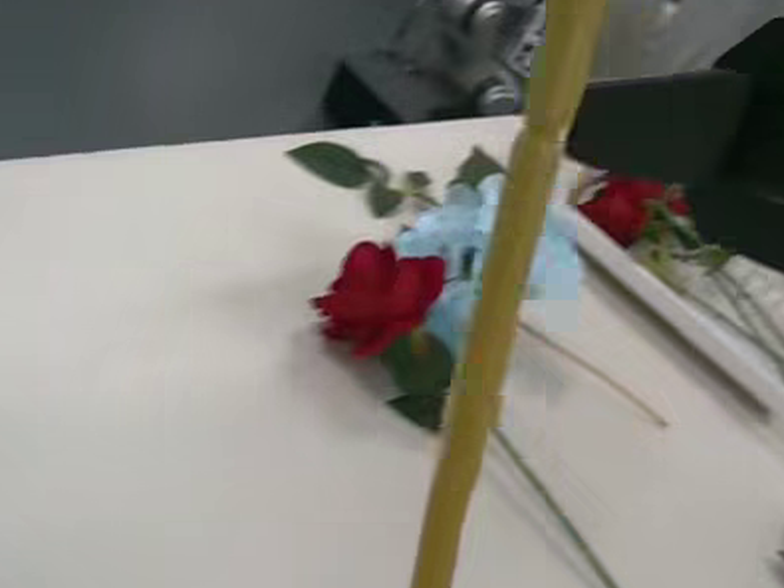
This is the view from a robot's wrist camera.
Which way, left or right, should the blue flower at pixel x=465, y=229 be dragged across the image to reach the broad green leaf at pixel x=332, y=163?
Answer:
left
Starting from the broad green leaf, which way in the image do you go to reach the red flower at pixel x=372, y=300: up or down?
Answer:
down
